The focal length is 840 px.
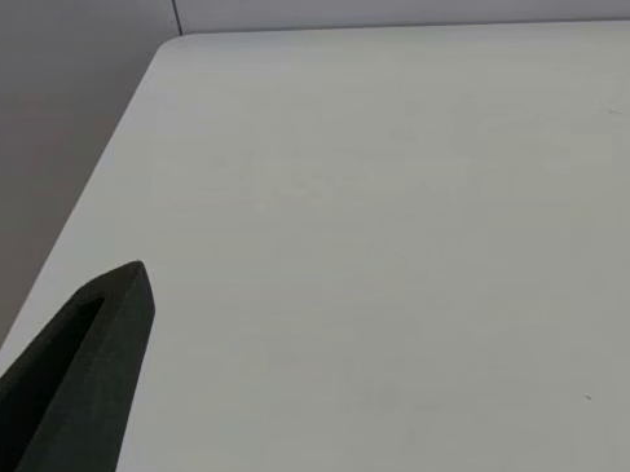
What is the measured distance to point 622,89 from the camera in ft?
2.039

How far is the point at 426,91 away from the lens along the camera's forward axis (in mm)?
644

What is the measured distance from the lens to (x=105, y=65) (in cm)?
81.1

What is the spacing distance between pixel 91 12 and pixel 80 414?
0.737 meters

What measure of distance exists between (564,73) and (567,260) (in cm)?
22.6

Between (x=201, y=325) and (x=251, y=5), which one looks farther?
(x=251, y=5)

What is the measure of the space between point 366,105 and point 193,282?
0.215 m

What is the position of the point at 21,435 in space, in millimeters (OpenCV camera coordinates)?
(-32, 22, 93)

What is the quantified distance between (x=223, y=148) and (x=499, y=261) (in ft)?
0.741

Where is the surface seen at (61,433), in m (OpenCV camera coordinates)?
(-0.026, 0.020, 0.088)

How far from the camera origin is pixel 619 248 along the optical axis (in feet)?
1.576

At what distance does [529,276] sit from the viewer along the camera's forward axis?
47.0 cm

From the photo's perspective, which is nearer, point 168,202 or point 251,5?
point 168,202

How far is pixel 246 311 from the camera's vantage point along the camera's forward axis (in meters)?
0.473

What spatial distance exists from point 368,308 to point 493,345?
2.92 inches

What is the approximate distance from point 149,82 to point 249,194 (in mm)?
184

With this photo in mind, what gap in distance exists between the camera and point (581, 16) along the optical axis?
2.347 ft

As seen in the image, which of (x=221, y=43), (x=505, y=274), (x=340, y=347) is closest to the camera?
(x=340, y=347)

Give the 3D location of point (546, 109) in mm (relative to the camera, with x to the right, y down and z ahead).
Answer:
(170, -93, 608)

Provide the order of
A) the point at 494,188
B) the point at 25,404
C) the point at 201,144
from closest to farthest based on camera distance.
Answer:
1. the point at 25,404
2. the point at 494,188
3. the point at 201,144

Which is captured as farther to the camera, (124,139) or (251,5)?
(251,5)

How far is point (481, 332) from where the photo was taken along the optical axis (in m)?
0.439

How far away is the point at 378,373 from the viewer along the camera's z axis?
0.425 m
